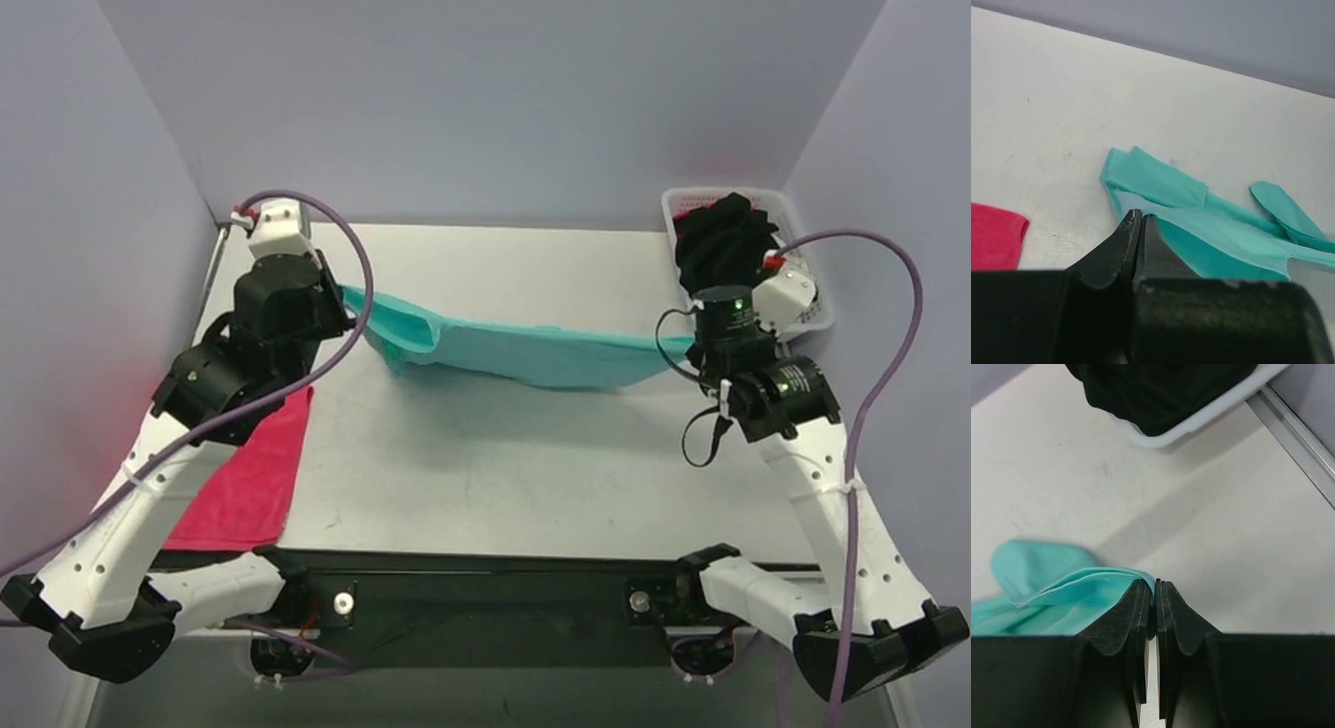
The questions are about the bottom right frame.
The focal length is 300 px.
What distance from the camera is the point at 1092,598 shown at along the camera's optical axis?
1.407 feet

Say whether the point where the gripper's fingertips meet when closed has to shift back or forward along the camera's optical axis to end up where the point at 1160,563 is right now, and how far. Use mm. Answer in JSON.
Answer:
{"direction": "forward", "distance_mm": 273}

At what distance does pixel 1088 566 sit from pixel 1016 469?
0.697 ft

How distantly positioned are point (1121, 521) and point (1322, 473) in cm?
30.0

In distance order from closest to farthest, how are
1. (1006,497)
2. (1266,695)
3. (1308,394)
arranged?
(1266,695)
(1308,394)
(1006,497)

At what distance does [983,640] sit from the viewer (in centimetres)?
3.2

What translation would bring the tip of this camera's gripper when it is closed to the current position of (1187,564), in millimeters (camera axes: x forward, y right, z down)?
(266, 50, 8)

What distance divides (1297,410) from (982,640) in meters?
0.547

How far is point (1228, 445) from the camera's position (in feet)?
1.429

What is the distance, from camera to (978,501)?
49.3 centimetres

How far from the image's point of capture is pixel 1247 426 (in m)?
0.436

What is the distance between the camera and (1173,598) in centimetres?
11.0

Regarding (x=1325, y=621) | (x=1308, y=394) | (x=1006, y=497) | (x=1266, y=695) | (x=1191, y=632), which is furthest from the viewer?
(x=1006, y=497)

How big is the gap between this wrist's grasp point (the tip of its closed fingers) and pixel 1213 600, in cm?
27.2

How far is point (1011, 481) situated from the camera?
0.489 metres

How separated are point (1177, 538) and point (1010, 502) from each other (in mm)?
279

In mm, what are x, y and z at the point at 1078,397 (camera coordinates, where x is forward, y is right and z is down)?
(495, -125, -248)

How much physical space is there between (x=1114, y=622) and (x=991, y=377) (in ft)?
1.981

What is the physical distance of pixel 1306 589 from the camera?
0.384 meters

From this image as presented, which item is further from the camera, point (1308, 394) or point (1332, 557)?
point (1308, 394)

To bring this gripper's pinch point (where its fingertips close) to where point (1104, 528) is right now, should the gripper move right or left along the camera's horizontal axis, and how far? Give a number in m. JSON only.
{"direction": "left", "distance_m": 0.069}

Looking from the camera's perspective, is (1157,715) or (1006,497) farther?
(1006,497)

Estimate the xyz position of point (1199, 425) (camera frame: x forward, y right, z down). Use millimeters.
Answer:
(338, 52, -137)

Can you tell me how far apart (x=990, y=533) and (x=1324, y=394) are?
1.769 feet

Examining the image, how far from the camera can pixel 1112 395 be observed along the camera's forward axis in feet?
1.077

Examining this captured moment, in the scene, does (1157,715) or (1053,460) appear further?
(1053,460)

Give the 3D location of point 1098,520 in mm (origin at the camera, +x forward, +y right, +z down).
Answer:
(450, -81, -38)
